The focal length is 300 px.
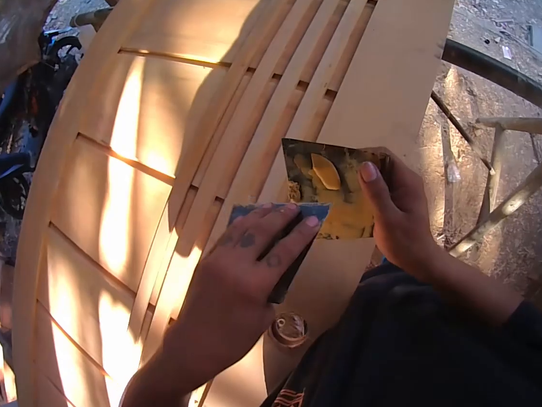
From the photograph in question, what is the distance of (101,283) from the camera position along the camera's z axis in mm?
502

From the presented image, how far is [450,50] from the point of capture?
420mm

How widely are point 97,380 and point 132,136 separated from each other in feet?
1.73

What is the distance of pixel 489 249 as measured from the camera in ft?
3.57

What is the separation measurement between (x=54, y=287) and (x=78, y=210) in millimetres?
202

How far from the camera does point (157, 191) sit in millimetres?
484

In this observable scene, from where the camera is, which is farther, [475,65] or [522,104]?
[522,104]

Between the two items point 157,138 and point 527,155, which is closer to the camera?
point 157,138

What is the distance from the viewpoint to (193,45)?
1.674 feet

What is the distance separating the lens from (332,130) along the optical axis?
0.41 m

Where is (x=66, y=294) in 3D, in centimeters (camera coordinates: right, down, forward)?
(-46.2, 19.3, 52.6)

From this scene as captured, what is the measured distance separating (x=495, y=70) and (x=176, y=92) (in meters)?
0.60

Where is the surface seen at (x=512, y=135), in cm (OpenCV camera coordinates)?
(126.8, -38.5, 115.5)

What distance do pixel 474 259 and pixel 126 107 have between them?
4.547ft

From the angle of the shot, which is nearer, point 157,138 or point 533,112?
point 157,138

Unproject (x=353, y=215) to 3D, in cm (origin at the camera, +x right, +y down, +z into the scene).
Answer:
(8.0, 1.2, 27.9)

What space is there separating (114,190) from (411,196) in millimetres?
505

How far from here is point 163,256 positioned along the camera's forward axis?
1.516 ft

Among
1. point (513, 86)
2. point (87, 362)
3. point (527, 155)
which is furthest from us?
point (527, 155)

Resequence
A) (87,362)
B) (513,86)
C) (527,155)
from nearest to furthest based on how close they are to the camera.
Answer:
(513,86)
(87,362)
(527,155)

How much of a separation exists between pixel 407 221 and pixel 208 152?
332mm

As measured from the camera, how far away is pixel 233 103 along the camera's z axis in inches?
18.10

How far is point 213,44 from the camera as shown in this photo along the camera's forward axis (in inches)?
19.63
